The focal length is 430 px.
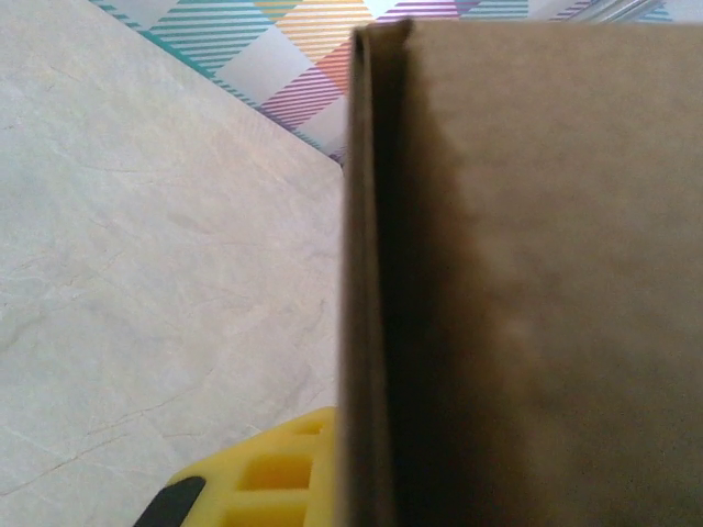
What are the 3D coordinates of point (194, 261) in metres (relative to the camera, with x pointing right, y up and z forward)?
(-0.105, 0.002, 0.300)

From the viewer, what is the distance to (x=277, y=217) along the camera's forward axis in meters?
0.440

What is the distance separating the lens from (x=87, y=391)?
195 millimetres

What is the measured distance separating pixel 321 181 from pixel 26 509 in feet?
1.648

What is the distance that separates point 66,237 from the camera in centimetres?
22.0

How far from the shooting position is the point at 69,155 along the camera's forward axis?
245mm

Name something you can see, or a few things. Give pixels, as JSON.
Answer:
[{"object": "cardboard", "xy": [527, 276]}]

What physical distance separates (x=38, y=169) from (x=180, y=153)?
0.417 ft

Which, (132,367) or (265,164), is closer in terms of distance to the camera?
(132,367)

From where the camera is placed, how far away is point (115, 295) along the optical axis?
0.231 m

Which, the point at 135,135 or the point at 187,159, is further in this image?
the point at 187,159

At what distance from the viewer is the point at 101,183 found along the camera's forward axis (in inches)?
10.08

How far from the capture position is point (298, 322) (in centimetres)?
38.5

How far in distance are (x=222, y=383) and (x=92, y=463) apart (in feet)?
0.307

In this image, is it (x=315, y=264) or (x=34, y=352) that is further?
(x=315, y=264)

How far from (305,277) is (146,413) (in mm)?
238

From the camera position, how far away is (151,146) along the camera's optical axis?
1.024 feet

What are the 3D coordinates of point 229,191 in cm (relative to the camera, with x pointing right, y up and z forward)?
(-10.2, 6.4, 37.9)
